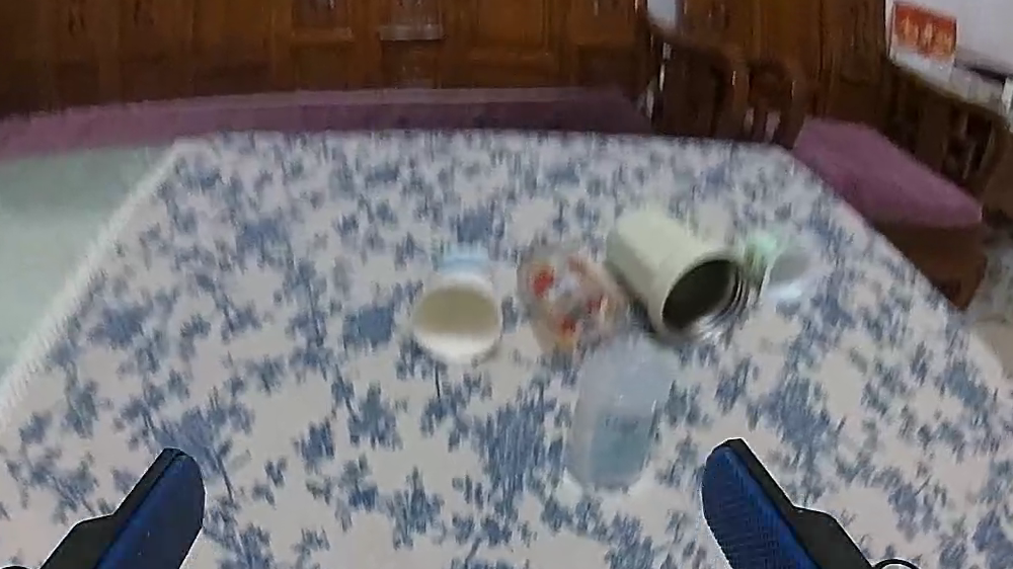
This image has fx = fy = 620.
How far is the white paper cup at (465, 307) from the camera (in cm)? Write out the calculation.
Real size ≈ 6.6 cm
Edges: (414, 307), (500, 307)
Size in pixels = 500 - 414 = 86 px
Distance from the camera = focal length · real size / size in pixels = 620 · 6.6 / 86 = 47.6 cm
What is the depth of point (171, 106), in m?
1.42
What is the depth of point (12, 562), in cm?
29.8
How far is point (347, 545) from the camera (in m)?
0.35
